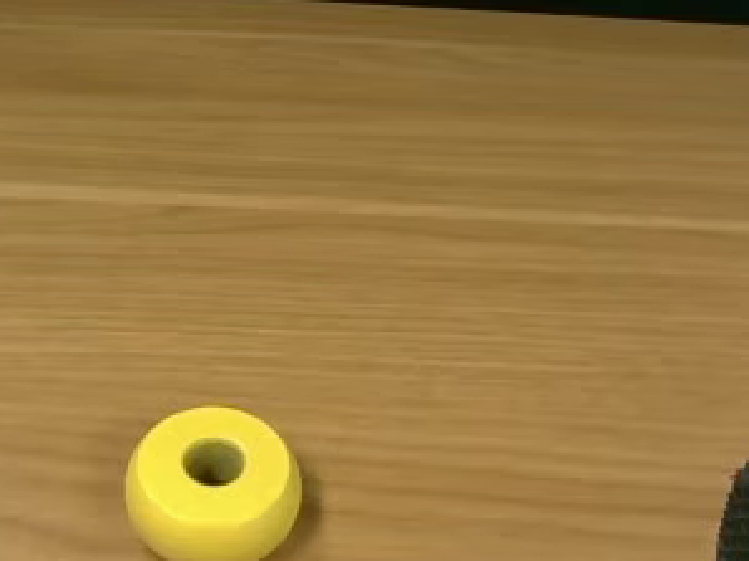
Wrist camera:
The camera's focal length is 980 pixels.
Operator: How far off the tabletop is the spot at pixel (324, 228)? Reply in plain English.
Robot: Its height is 0.000 m.
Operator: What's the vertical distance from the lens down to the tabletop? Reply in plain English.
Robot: It's 0.234 m up.
